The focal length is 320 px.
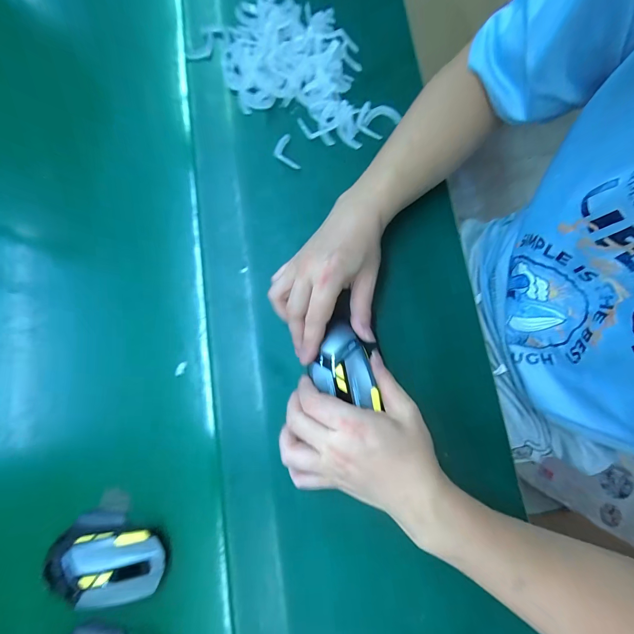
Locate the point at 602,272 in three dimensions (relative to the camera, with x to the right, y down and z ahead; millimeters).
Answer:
(242, -38, 274)

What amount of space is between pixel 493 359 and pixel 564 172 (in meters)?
0.236

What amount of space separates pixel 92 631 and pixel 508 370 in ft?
1.750

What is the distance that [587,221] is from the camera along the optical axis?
25.9cm

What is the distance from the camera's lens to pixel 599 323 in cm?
28.9

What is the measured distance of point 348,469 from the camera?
27.0cm

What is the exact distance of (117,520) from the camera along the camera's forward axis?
326 mm

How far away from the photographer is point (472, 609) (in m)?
0.301

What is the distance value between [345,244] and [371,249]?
3.3 cm

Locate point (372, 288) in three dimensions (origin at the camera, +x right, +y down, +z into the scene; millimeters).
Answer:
(56, -29, 328)

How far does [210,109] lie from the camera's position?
16.68 inches

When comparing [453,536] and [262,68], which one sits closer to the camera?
[453,536]

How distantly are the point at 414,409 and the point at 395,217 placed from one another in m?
0.199

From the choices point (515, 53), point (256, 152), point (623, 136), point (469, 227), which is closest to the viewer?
point (623, 136)

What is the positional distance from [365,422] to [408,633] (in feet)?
0.706

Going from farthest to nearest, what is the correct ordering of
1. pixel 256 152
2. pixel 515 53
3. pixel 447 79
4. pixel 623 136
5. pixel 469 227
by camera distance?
pixel 469 227
pixel 256 152
pixel 447 79
pixel 515 53
pixel 623 136

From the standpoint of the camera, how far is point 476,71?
1.055 ft

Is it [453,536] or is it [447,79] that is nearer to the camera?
[453,536]

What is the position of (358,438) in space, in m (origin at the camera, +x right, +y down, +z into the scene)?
(0.033, 0.098, 0.262)

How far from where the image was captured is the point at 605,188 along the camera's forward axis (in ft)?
0.806

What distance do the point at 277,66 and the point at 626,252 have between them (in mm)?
430

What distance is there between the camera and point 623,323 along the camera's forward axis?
270mm

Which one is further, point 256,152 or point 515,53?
point 256,152
